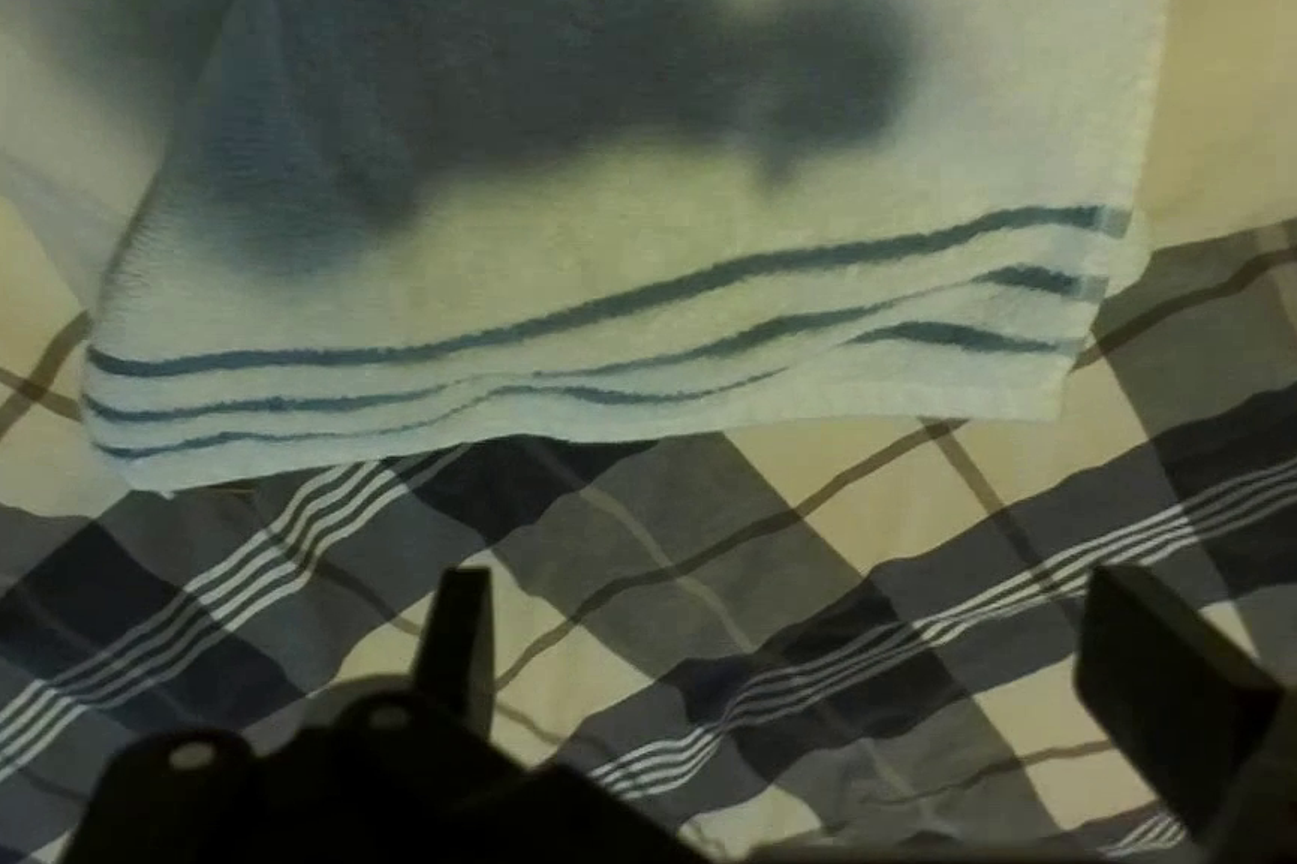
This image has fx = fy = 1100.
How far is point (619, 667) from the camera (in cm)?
66.6
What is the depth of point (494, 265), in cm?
33.4
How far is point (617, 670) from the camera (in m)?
0.669
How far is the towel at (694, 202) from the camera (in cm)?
30.8
